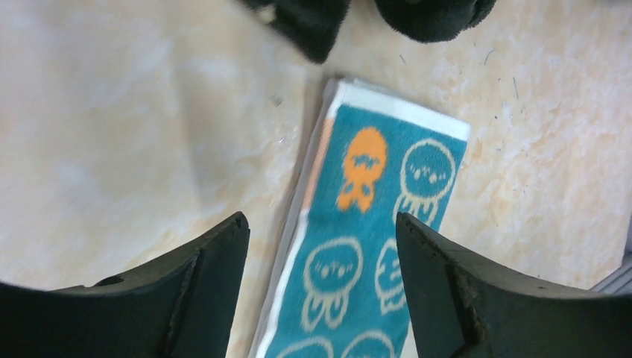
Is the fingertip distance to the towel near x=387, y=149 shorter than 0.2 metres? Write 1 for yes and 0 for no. 1
